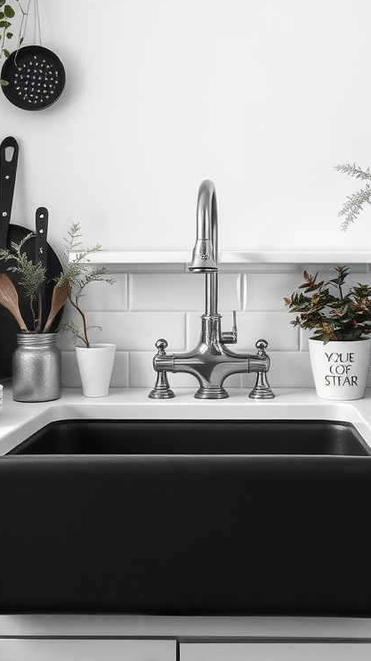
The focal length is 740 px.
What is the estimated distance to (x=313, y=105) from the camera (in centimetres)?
162

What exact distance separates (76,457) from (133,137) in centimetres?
84

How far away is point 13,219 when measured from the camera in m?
1.69

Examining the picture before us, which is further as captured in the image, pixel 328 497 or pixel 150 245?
pixel 150 245

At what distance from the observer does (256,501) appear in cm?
106

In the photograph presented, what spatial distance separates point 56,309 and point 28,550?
628 mm

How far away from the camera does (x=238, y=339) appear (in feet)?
5.53

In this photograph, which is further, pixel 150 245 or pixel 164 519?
pixel 150 245

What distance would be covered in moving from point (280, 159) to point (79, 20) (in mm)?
550

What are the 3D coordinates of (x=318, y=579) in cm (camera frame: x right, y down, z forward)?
(19, 35, 105)

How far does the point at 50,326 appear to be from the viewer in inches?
63.3

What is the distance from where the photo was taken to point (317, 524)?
3.46 ft

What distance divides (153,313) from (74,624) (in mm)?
741

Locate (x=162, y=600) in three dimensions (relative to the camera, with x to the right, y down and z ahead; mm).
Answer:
(-32, 381, 1070)

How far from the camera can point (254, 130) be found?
163 centimetres

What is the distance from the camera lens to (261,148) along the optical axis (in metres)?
1.64

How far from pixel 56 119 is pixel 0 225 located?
27 centimetres

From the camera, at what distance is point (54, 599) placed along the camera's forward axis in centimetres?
107

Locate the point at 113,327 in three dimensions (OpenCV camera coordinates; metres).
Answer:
(-0.16, -0.01, 1.70)

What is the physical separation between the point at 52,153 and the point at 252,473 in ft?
3.10

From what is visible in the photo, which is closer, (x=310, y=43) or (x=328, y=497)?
(x=328, y=497)
